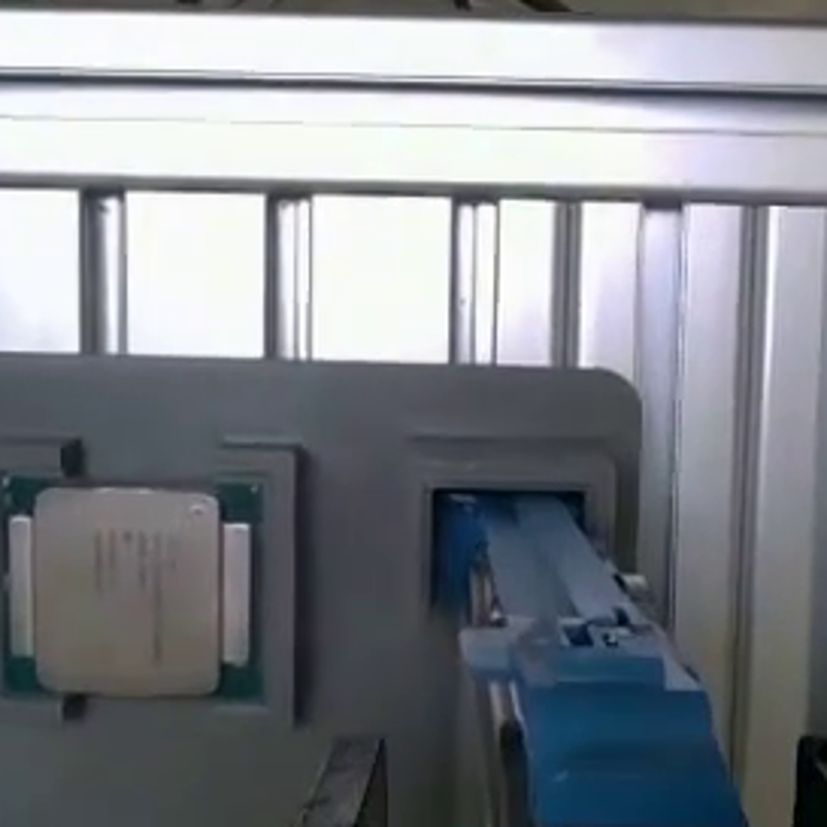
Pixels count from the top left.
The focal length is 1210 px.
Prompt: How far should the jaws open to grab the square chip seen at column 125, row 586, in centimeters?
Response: 5.1

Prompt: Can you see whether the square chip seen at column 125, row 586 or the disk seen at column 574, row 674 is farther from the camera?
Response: square chip

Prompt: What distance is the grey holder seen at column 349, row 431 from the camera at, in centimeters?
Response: 25.1

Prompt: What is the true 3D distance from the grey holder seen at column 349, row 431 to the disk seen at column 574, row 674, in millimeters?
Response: 124

